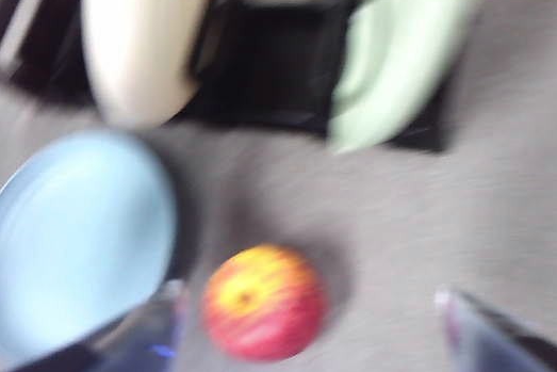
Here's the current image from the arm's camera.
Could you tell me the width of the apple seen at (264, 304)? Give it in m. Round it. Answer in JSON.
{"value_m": 0.07}
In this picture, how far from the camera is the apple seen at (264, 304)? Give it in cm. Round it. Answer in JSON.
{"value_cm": 28}
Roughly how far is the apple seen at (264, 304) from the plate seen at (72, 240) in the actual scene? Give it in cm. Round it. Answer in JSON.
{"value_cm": 23}
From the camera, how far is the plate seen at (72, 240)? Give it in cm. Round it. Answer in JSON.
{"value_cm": 41}
